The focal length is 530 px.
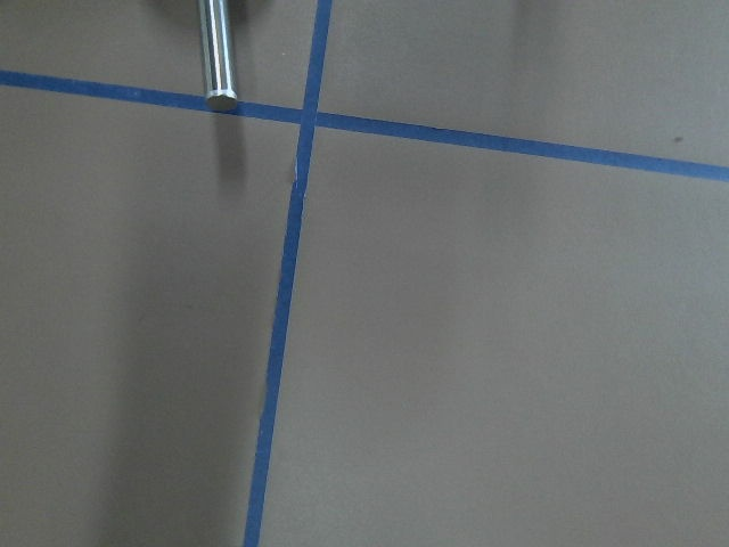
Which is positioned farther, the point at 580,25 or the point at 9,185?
the point at 580,25

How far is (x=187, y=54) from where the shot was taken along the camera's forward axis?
1.183 ft

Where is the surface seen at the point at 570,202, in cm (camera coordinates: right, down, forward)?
(14.2, -4.8, 36.7)

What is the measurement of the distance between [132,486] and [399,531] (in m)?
0.178

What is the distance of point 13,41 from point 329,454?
35.2 cm

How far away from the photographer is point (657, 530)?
1.175 ft

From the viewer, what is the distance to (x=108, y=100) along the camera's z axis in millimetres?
356

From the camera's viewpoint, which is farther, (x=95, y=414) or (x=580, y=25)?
(x=580, y=25)

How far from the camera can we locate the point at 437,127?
0.366m

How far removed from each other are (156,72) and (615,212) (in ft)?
1.087

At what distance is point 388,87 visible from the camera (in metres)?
0.365

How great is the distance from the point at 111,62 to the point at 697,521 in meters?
0.510

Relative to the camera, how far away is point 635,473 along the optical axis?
359 millimetres

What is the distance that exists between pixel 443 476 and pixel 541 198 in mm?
201

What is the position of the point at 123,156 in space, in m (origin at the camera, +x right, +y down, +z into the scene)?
(-0.163, -0.078, 0.355)

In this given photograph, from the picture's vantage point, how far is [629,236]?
0.368m

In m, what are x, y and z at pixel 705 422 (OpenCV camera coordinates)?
(0.235, 0.104, 0.364)

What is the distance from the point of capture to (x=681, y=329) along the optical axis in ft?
1.202

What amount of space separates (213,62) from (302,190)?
0.317 feet

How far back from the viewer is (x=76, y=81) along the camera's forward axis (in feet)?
1.169
